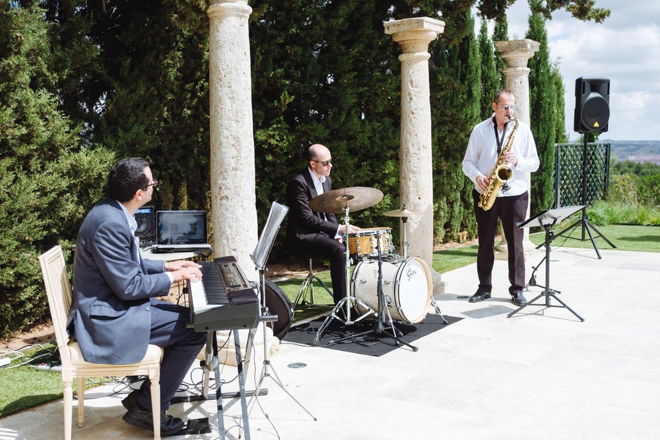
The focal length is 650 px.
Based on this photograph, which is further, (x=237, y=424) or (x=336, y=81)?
(x=336, y=81)

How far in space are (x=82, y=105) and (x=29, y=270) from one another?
6.30ft

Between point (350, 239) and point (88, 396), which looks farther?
point (350, 239)

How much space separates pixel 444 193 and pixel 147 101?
5529mm

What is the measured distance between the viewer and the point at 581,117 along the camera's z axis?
11.3 meters

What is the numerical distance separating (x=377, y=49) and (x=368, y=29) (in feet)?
0.99

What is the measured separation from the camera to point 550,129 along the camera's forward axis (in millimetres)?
14266

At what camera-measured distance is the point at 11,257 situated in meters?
5.33

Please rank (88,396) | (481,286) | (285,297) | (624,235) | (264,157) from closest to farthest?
(88,396) → (285,297) → (481,286) → (264,157) → (624,235)

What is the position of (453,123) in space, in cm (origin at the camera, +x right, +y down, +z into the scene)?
(206, -162, 1093)

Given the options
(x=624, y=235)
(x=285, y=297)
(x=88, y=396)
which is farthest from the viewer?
(x=624, y=235)

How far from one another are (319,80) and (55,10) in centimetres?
366

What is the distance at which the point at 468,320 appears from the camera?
622 cm

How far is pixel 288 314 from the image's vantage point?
16.5ft

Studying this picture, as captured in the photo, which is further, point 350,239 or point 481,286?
point 481,286

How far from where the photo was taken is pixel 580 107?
37.0ft

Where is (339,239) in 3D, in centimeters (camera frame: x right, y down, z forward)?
(9, 18, 614)

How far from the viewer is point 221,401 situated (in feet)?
11.1

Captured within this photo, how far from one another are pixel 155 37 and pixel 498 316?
4556mm

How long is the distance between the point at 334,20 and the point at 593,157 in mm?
10606

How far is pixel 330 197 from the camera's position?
527cm

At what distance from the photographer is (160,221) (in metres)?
5.51

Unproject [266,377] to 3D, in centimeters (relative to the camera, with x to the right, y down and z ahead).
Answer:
(-44, 111, 460)
